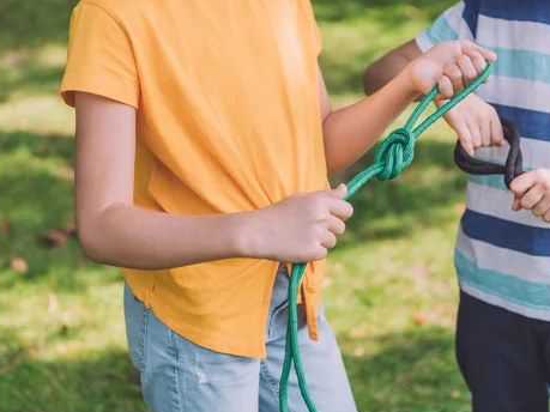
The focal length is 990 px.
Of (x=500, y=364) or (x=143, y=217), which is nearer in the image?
(x=143, y=217)

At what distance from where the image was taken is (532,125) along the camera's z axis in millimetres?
2016

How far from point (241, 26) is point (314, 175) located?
312 mm

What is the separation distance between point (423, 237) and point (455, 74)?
7.43ft

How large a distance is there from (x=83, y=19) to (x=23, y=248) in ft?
8.28

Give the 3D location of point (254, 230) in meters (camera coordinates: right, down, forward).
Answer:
(-0.03, 0.04, 1.50)

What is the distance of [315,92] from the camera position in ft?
6.16

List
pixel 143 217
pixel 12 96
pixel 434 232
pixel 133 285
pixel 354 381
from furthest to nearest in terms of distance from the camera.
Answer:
pixel 12 96 → pixel 434 232 → pixel 354 381 → pixel 133 285 → pixel 143 217

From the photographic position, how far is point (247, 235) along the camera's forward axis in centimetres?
150

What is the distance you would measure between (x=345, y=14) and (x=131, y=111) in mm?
4391

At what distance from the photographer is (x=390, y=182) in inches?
175

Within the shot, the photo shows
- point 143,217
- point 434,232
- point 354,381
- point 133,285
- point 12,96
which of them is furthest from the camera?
point 12,96

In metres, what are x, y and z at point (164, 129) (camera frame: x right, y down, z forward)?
(-0.19, -0.13, 1.68)

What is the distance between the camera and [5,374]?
3.23 meters

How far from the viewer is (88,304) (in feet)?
11.9

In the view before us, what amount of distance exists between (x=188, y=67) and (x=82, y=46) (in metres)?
0.18

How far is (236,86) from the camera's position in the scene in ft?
5.64

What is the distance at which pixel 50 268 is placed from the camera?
3857mm

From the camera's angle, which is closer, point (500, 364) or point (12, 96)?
point (500, 364)

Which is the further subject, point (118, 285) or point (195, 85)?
point (118, 285)

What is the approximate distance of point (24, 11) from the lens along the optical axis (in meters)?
6.23

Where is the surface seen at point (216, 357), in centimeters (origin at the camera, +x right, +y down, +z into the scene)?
(-10, 27, 177)

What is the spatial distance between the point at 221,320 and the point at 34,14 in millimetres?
4831
